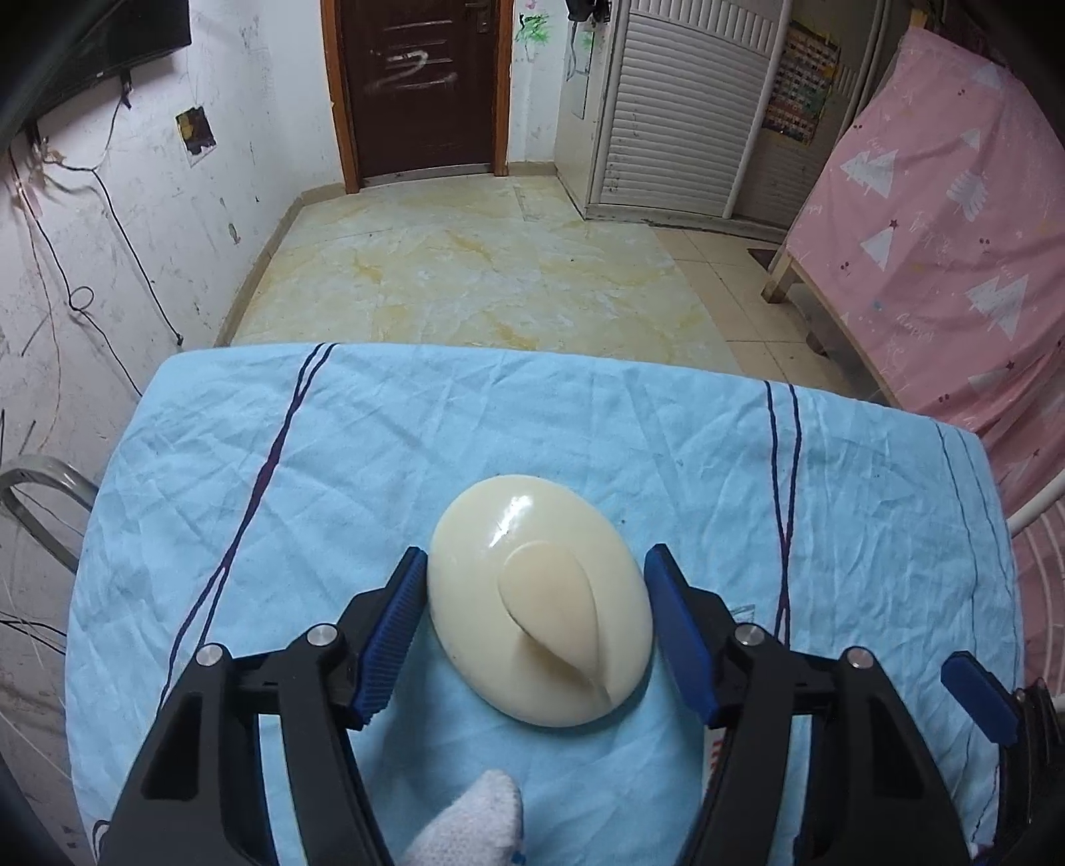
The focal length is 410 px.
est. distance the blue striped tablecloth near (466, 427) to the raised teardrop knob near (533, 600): 3.1 inches
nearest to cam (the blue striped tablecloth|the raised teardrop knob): the raised teardrop knob
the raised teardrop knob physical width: 0.7 inches
